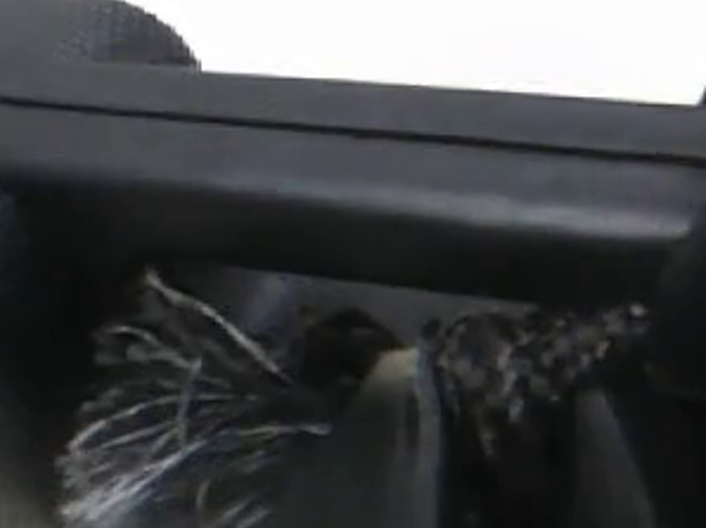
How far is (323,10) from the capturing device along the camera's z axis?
0.499 meters

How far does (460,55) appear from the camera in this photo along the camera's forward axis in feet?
1.493

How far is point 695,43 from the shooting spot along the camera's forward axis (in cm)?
41.9

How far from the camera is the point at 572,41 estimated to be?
1.443 ft

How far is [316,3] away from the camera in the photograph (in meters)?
0.504

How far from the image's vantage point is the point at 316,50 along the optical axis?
19.05 inches
